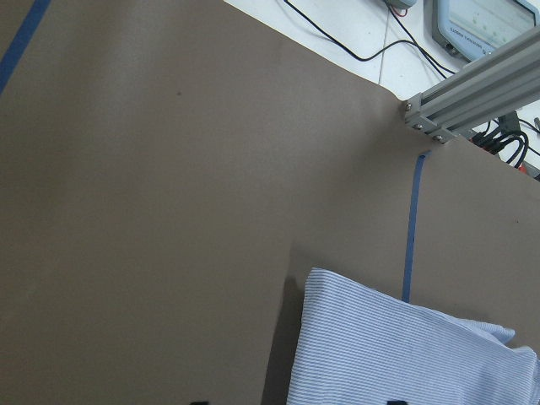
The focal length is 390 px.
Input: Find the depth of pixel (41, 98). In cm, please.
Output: About 28.9 cm.
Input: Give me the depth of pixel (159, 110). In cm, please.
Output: About 32.9 cm.
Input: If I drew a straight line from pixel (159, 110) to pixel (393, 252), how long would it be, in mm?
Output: About 269 mm.
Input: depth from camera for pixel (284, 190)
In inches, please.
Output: About 14.5 in.
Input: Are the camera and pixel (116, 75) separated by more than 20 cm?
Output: Yes.
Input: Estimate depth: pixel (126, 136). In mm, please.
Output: About 311 mm.
